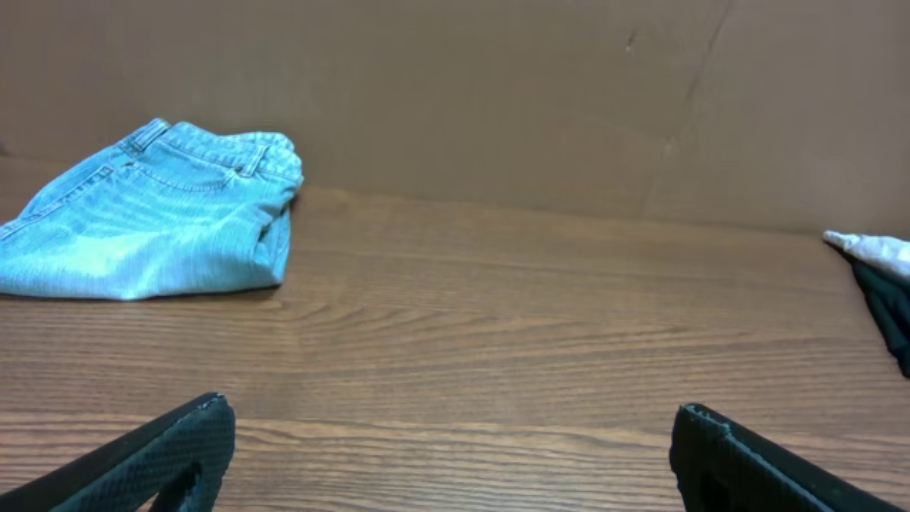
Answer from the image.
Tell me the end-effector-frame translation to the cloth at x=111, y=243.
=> left 27.8 centimetres, then down 8.0 centimetres, then forward 26.4 centimetres
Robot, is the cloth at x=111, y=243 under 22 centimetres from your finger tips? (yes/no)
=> no
